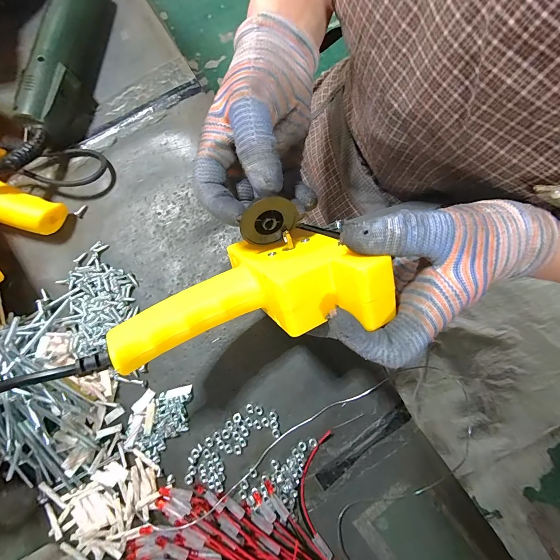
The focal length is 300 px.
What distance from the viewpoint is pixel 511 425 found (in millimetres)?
967

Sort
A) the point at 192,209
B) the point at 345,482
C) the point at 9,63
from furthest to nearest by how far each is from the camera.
the point at 9,63, the point at 192,209, the point at 345,482

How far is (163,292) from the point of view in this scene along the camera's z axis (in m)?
0.28

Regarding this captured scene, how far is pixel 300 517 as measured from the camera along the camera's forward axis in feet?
0.82

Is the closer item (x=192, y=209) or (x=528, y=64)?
(x=528, y=64)

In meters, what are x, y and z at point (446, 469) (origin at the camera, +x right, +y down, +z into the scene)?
(0.140, 0.159, 0.254)

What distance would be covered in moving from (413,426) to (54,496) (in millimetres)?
306

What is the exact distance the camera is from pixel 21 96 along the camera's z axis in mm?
275

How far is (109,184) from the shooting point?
11.83 inches

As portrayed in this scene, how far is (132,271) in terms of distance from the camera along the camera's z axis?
11.14 inches

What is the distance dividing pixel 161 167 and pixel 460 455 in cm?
112.1

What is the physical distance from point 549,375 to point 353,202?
1119mm

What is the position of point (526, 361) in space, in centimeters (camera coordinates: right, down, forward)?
(82.7, 27.3, 101.4)

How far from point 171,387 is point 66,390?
84mm

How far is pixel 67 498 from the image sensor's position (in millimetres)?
249

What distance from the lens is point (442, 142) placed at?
0.647ft

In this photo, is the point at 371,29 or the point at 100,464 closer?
the point at 371,29

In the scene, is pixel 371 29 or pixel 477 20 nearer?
pixel 477 20

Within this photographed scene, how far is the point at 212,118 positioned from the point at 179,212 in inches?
4.37

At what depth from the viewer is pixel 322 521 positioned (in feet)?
0.81

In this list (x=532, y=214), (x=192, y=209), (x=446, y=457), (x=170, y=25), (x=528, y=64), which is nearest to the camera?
(x=528, y=64)

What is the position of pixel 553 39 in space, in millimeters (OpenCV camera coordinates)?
(113, -99, 125)

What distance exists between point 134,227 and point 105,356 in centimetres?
15.5
